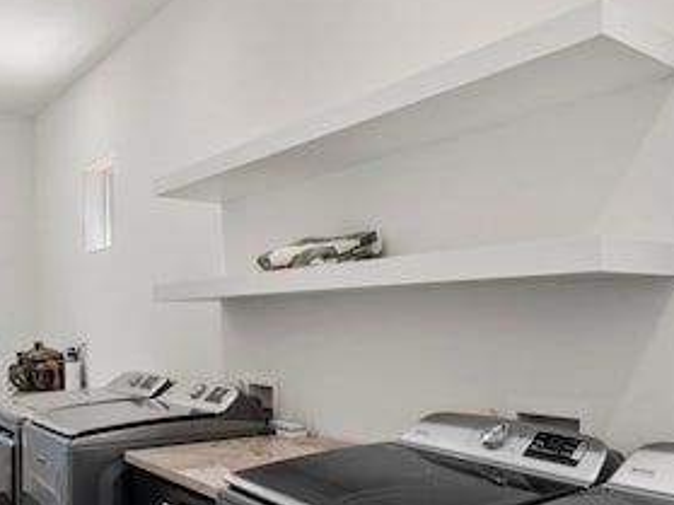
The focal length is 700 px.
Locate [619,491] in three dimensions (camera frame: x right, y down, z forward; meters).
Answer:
(0.54, 0.46, 1.24)

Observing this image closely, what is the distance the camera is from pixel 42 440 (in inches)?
106

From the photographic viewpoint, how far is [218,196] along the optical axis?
3.06 meters

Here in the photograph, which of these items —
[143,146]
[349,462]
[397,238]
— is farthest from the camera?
[143,146]

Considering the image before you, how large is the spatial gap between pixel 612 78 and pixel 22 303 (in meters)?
5.47

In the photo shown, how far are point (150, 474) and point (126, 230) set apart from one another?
2170 millimetres

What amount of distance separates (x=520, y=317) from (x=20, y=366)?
3.86 m

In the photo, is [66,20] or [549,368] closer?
[549,368]

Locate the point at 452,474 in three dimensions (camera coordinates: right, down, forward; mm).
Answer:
(261, 497, 1518)

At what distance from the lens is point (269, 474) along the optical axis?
5.29ft

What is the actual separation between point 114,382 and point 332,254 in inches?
80.0

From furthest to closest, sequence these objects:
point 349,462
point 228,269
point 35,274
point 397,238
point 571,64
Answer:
1. point 35,274
2. point 228,269
3. point 397,238
4. point 349,462
5. point 571,64

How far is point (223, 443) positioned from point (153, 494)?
32 centimetres

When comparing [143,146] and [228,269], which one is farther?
[143,146]

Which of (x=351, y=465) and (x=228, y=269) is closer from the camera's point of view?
(x=351, y=465)

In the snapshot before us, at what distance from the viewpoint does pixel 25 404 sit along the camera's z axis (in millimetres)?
3431

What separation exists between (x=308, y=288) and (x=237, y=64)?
1.43m

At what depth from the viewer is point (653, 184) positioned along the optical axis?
1.44 meters

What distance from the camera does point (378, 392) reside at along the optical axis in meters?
2.25

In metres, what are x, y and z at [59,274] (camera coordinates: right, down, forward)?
(-1.84, 0.18, 5.45)

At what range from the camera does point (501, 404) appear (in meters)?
1.77

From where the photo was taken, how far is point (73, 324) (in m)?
5.11

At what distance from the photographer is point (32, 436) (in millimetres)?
2801
